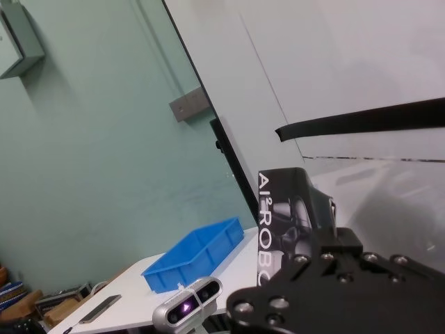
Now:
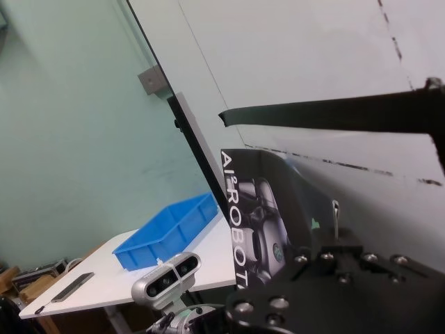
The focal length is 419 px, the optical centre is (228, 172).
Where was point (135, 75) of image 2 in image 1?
[167, 103]
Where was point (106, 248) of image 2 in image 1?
[134, 270]
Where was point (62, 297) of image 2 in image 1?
[89, 319]
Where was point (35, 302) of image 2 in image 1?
[62, 324]
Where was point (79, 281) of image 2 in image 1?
[106, 303]
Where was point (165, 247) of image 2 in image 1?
[193, 269]
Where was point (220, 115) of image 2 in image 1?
[276, 130]
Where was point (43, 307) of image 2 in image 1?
[71, 328]
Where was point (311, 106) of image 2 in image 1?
[394, 109]
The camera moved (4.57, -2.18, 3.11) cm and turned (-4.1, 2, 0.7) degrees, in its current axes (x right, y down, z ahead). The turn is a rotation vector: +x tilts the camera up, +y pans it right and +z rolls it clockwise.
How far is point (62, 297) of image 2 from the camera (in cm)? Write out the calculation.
Match in image 1: (89, 319)
Lens distortion: small
Corrected for the turn = (89, 319) rotated by (4.1, -2, -0.7) degrees = (78, 289)
Shift in x = 78 − 62 = 16 px
Pixels from centre = 78 − 228 = -150 px
Depth = (focal length × move right − pixels from centre × move ahead) / shift = (419 × 4.57 − (-150) × 3.11) / 16 = (1914.83 − (-466.5)) / 16 = 2381.33 / 16 = 148.8 cm
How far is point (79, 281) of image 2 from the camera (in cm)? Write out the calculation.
Match in image 1: (106, 303)
Lens distortion: small
Corrected for the turn = (106, 303) rotated by (4.1, -2, -0.7) degrees = (94, 273)
Shift in x = 94 − 79 = 15 px
Pixels from centre = 94 − 228 = -134 px
Depth = (focal length × move right − pixels from centre × move ahead) / shift = (419 × 4.57 − (-134) × 3.11) / 15 = (1914.83 − (-416.74)) / 15 = 2331.57 / 15 = 155.4 cm
